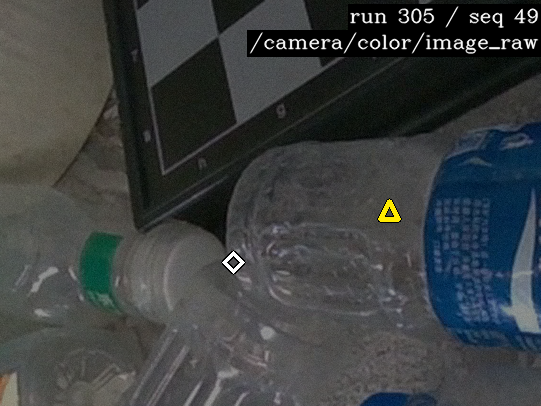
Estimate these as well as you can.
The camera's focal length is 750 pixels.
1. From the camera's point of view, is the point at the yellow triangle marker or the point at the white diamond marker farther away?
The point at the white diamond marker.
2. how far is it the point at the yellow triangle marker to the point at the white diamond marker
5.9 cm.
